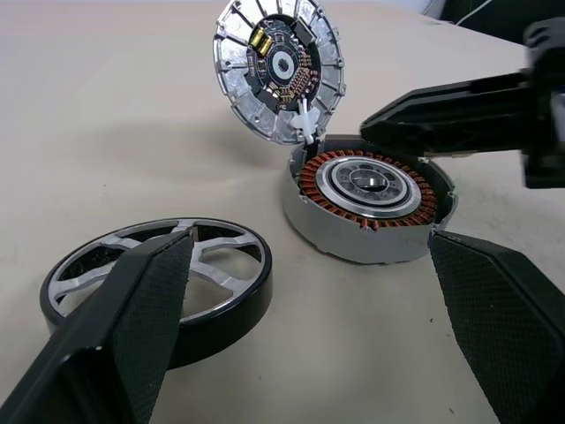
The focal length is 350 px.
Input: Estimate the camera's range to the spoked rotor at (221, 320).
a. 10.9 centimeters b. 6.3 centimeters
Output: a. 10.9 centimeters
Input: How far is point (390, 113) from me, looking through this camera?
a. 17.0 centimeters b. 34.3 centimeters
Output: a. 17.0 centimeters
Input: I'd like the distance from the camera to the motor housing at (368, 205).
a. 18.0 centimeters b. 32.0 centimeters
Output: a. 18.0 centimeters
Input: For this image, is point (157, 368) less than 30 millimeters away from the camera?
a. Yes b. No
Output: b. No
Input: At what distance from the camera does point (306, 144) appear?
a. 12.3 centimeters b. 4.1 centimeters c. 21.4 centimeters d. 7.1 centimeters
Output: c. 21.4 centimeters
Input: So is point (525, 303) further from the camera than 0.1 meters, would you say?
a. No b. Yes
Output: a. No
